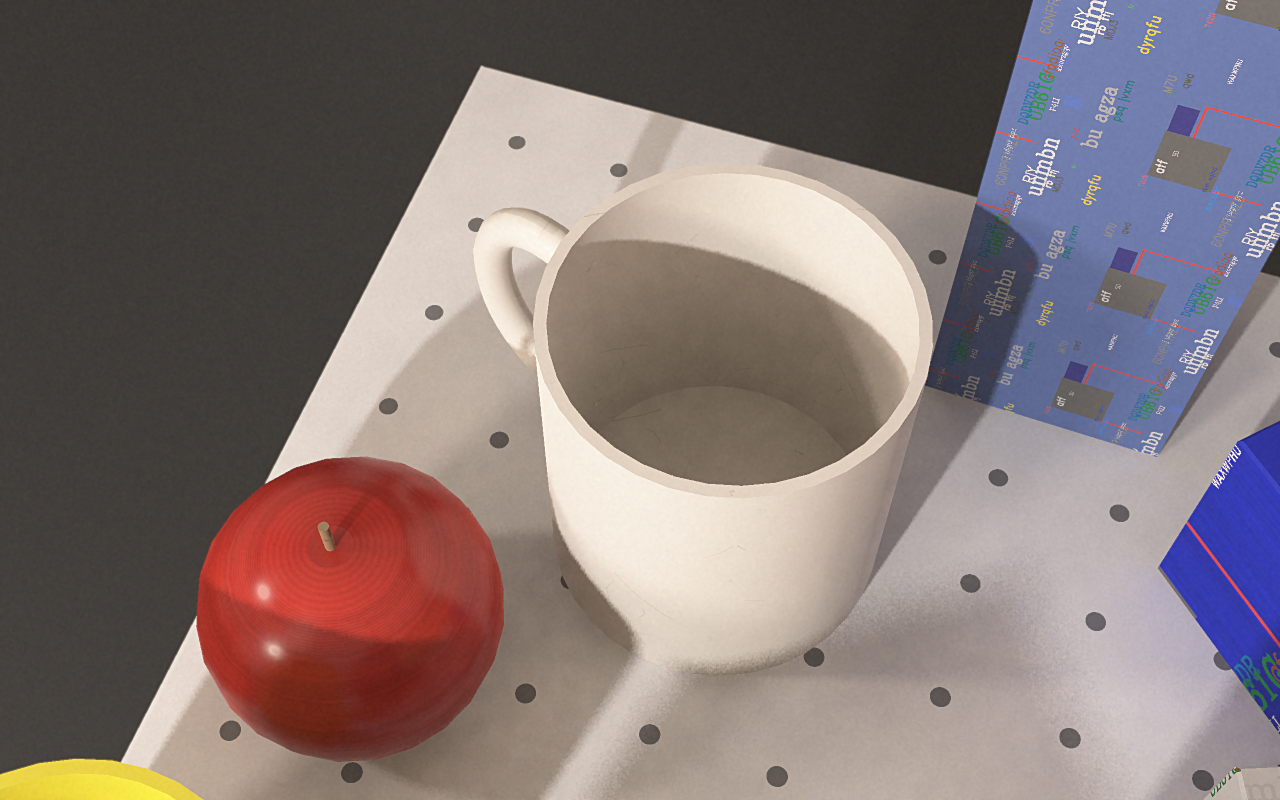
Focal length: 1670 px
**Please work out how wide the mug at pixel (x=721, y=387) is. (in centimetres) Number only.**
9.4

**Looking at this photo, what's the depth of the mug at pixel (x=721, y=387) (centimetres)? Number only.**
48.2

